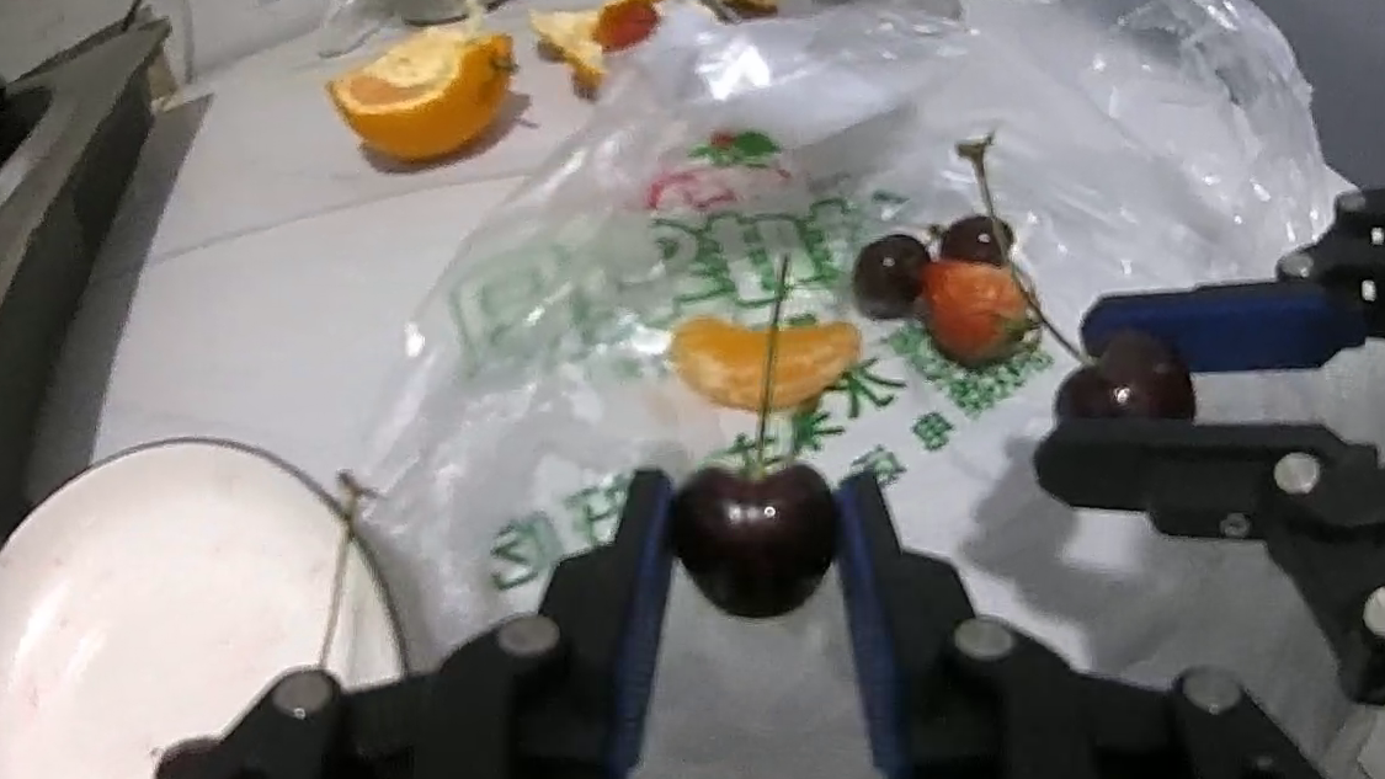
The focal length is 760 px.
- Tap the strawberry at (976, 316) on its right side, camera view. Does the strawberry at (976, 316) end up farther or closer, relative to the peeled orange segment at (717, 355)?
A. closer B. farther
- A
- Would moving the gripper leftward in the image take it from the strawberry at (976, 316) toward the peeled orange segment?
A. yes B. no
- A
- If a torch held at the camera lights two identical objects, which ends up lit more strongly, the dark cherry at (751, 538) or the peeled orange segment?
A. the peeled orange segment B. the dark cherry
- B
- Using a depth slice that isolates whichever of the dark cherry at (751, 538) and the peeled orange segment is nearer, would the slice exclude the peeled orange segment?
A. yes B. no
- A
